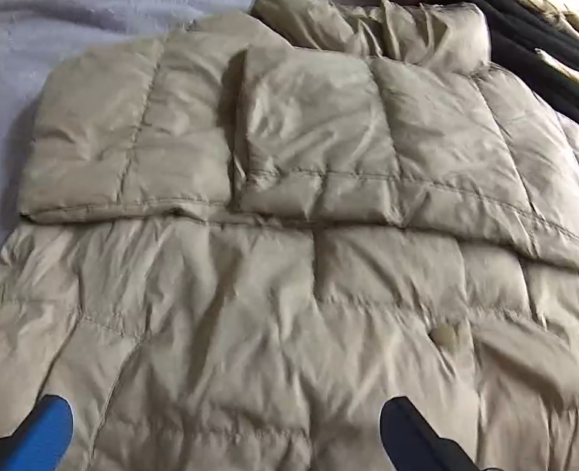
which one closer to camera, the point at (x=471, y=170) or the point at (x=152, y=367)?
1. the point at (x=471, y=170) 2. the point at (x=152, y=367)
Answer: 2. the point at (x=152, y=367)
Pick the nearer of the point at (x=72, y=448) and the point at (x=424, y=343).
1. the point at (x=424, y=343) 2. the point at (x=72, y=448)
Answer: 2. the point at (x=72, y=448)
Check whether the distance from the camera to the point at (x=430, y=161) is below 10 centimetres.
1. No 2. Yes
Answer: 1. No
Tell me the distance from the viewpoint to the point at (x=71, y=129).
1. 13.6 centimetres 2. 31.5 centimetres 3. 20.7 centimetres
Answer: 3. 20.7 centimetres
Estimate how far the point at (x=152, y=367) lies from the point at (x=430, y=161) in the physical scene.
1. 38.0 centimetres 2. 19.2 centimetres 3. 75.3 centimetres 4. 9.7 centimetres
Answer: 2. 19.2 centimetres
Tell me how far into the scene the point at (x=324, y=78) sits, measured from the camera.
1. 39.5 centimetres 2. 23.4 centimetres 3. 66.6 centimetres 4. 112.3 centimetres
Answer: 2. 23.4 centimetres
